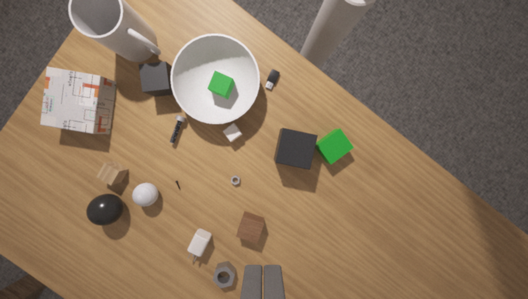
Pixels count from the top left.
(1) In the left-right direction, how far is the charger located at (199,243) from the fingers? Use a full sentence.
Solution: Taken left-right from the claw, the charger located at (199,243) is located 4.6 inches left.
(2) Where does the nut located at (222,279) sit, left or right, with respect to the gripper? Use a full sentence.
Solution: For alignment with the nut located at (222,279), the direction of travel is left.
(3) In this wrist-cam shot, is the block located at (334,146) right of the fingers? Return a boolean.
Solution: True
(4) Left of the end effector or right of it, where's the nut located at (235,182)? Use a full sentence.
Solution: With respect to the fingers, the nut located at (235,182) is located on the left.
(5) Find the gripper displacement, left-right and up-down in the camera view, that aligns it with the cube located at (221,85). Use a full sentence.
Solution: Lining the jaws up with the cube located at (221,85) requires a translation of 2.9 inches left and 7.7 inches up.
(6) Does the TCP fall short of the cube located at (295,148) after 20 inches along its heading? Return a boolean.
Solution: False
